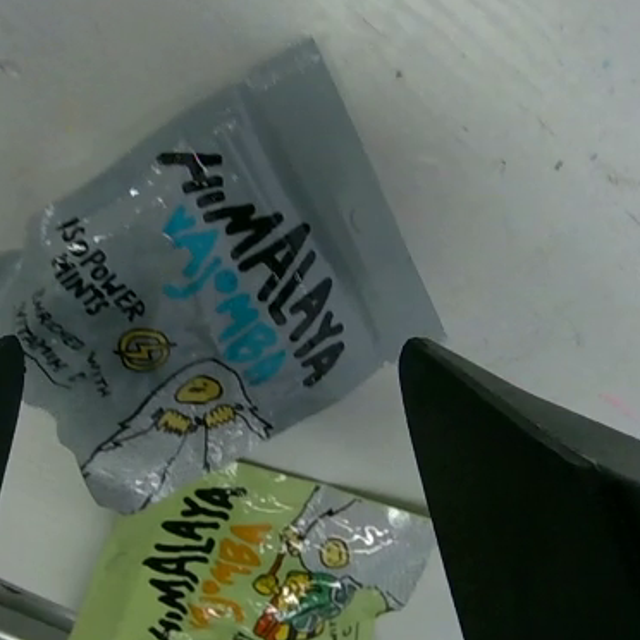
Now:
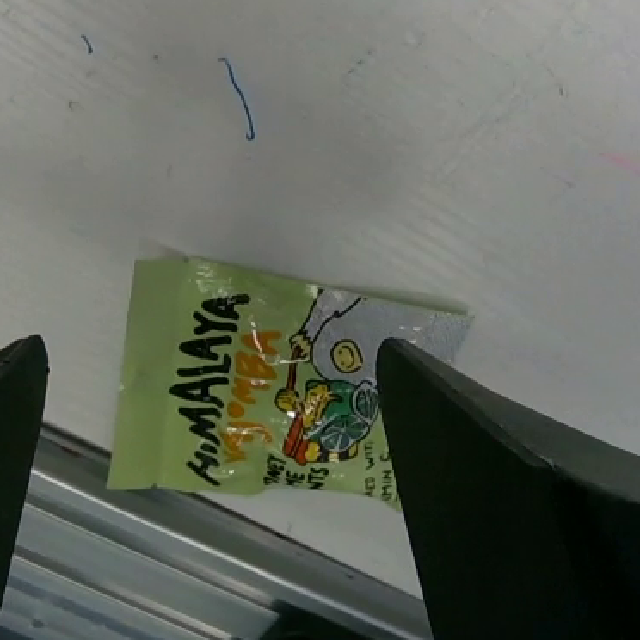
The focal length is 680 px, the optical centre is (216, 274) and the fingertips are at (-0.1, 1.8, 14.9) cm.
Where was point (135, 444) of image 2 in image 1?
[98, 609]
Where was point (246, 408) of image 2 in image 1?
[222, 587]
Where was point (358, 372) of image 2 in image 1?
[343, 568]
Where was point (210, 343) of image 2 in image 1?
[196, 525]
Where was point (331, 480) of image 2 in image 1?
out of view
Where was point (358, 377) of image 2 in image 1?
[341, 572]
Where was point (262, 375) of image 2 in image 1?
[246, 562]
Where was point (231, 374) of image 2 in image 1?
[212, 556]
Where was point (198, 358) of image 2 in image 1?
[180, 537]
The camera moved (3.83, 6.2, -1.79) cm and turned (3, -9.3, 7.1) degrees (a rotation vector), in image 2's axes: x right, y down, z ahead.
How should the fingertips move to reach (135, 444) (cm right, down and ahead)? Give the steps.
Match in image 1: (98, 609)
Lens distortion: small
With the camera's turn undone = (98, 609) rotated by (-3, 9.3, -7.1) degrees = (253, 656)
Parallax in y = 656 − 444 = 212 px
Pixels from centre = 656 − 274 = 382 px
Depth = (focal length × move down − pixels from centre × move ahead) ÷ parallax = (680 × 6.2 − 382 × (-1.79)) ÷ 212 = (4216 − (-683.78)) ÷ 212 = 4899.78 ÷ 212 = 23.1 cm
Right of the camera = (x − centre x) × depth ÷ focal length = (135 − 216) × 23.1 ÷ 680 = -2.8 cm
Down from the camera = (y − centre y) × depth ÷ focal length = (444 − 274) × 23.1 ÷ 680 = 5.8 cm
Offset = (right, down, depth) − fingertips = (-2.8, 5.8, 23.1) − (-0.1, 1.8, 14.9) = (-2.7, 4.0, 8.2) cm
If I closed now, would that point be between the fingertips? no
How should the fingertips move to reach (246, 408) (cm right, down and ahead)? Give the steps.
Match in image 1: (222, 587)
Lens distortion: small
With the camera's turn undone = (222, 587) rotated by (-3, 9.3, -7.1) degrees = (378, 628)
Parallax in y = 628 − 408 = 220 px
Pixels from centre = 628 − 274 = 354 px
Depth = (focal length × move down − pixels from centre × move ahead) ÷ parallax = (680 × 6.2 − 354 × (-1.79)) ÷ 220 = (4216 − (-633.66)) ÷ 220 = 4849.66 ÷ 220 = 22.0 cm
Right of the camera = (x − centre x) × depth ÷ focal length = (246 − 216) × 22.0 ÷ 680 = 1.0 cm
Down from the camera = (y − centre y) × depth ÷ focal length = (408 − 274) × 22.0 ÷ 680 = 4.3 cm
Offset = (right, down, depth) − fingertips = (1.0, 4.3, 22.0) − (-0.1, 1.8, 14.9) = (1.1, 2.5, 7.1) cm
If I closed now, would that point be between the fingertips? no
